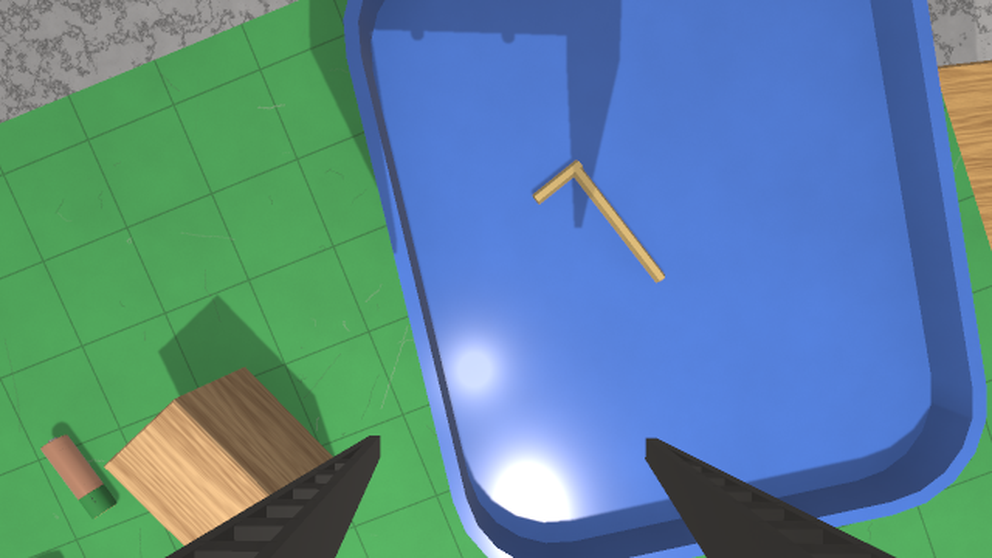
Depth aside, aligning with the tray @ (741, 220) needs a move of 118 millimeters right and 75 millimeters up.
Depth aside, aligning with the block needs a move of 117 millimeters left and 23 millimeters down.
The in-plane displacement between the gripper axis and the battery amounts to 213 millimeters left and 53 millimeters down.
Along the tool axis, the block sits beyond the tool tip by 47 millimeters.
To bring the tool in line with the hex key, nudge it right.
